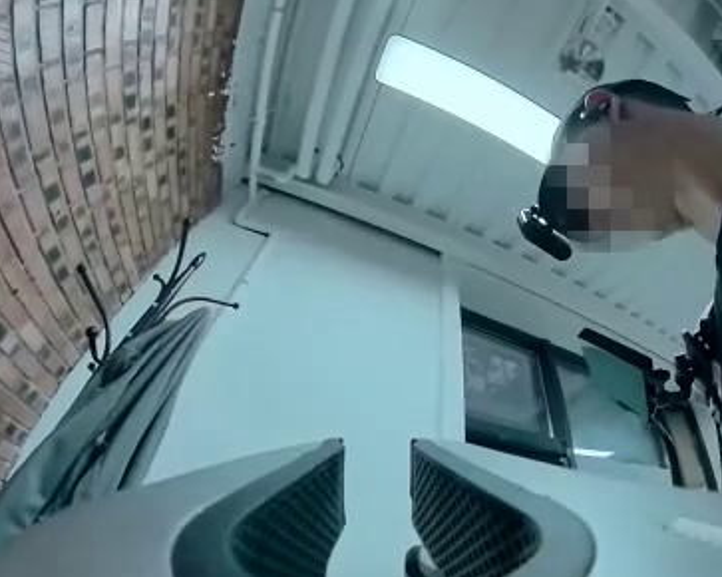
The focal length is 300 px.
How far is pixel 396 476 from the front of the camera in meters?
0.895

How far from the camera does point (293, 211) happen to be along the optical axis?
1.699 meters

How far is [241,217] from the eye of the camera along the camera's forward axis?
148.5 cm

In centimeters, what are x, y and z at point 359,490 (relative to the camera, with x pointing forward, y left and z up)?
(83.1, 1.1, -63.5)

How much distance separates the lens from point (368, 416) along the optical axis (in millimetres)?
1020

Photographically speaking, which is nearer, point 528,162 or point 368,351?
point 368,351

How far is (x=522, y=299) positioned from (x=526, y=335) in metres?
0.374

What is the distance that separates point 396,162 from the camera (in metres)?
1.698

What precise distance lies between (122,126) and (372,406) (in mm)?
1222

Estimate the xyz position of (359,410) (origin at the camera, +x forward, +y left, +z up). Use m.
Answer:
(1.025, 0.009, -0.439)

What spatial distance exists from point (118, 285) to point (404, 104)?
1570 mm

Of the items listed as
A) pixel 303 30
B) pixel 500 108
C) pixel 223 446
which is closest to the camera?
pixel 223 446

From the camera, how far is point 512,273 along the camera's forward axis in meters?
1.800

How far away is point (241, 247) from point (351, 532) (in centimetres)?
124.2

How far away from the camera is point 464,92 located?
1.006m

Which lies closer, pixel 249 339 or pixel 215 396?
pixel 215 396

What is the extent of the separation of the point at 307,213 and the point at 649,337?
3071 millimetres

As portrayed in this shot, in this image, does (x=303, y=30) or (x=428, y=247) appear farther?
(x=428, y=247)

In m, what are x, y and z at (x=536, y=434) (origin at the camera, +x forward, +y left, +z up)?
(1.516, -1.045, -0.877)

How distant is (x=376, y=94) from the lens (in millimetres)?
1450

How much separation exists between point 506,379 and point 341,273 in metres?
1.310

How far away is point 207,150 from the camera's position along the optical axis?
3.921 feet

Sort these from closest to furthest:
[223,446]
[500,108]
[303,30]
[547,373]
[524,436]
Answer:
[223,446] < [500,108] < [303,30] < [524,436] < [547,373]
